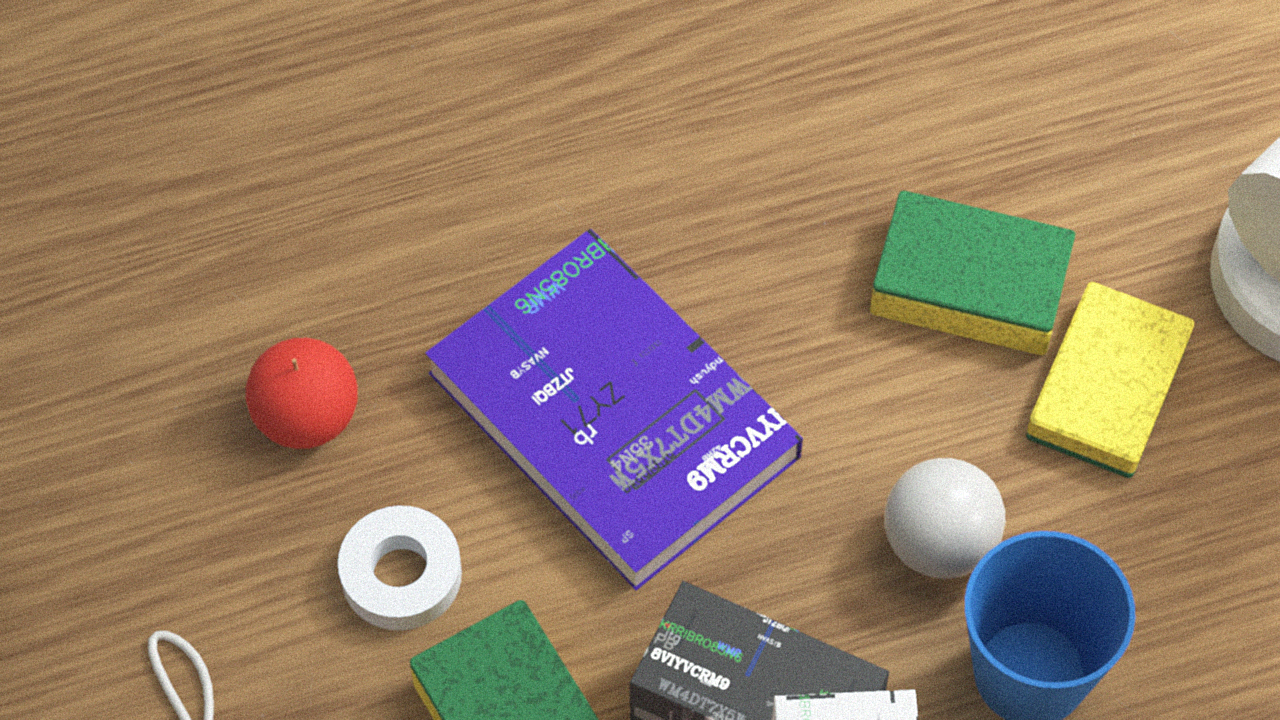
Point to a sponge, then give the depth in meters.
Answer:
(972,272), 1.722 meters

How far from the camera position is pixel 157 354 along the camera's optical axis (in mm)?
1738

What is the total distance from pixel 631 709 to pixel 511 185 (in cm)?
35.8

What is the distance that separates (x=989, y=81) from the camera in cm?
182.4

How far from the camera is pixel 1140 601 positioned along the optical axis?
1.662m

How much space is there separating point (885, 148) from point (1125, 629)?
14.82 inches

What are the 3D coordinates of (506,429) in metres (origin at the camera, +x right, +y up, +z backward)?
(-0.076, -0.039, -1.685)

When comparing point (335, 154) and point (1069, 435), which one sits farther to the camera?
point (335, 154)

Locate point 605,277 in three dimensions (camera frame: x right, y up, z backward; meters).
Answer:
(-0.020, 0.048, -1.731)

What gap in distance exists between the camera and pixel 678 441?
168.1 centimetres

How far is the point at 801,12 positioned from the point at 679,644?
0.465 metres

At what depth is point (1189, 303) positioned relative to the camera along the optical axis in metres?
1.751

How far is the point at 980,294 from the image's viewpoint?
1.715 metres

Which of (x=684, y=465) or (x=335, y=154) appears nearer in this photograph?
(x=684, y=465)

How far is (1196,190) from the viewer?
178.7 cm

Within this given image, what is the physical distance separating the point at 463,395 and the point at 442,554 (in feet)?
0.332

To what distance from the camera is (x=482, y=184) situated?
179.1 cm

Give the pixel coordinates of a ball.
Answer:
(944, 517)
